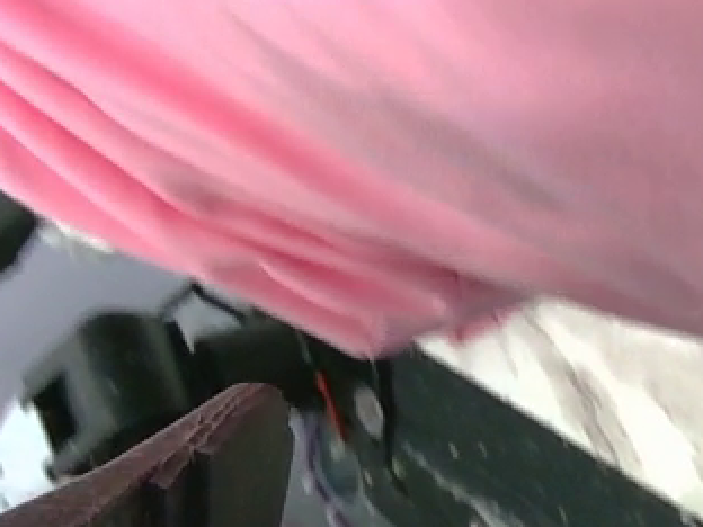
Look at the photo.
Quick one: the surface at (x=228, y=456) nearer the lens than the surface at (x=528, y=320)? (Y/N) Y
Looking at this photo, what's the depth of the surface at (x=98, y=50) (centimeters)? 13.9 cm
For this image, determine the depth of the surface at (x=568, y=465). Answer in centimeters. 38.1 cm
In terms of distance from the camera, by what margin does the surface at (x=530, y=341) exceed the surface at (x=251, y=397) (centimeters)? 24.5 cm
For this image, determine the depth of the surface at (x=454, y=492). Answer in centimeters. 47.7 cm
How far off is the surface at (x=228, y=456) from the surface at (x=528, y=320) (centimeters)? 27.5 cm
